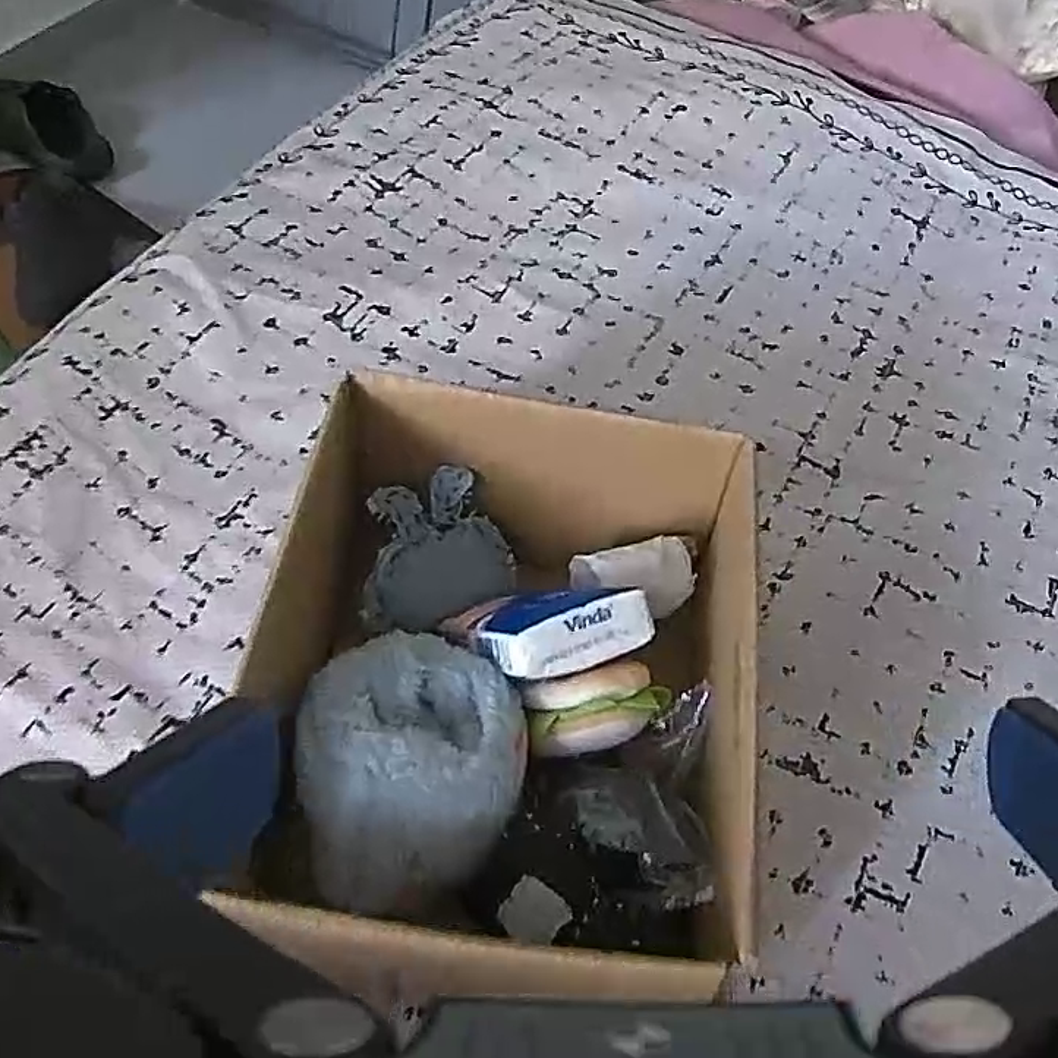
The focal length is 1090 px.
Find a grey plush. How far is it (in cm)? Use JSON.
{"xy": [437, 556], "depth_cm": 40.4}
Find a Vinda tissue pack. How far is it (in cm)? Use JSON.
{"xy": [569, 629], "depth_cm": 35.6}
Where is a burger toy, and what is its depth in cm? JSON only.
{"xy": [598, 717], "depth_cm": 34.7}
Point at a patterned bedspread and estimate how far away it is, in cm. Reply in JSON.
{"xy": [942, 292], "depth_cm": 64.5}
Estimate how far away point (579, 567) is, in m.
0.408
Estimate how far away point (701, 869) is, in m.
0.313
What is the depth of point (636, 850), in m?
0.322
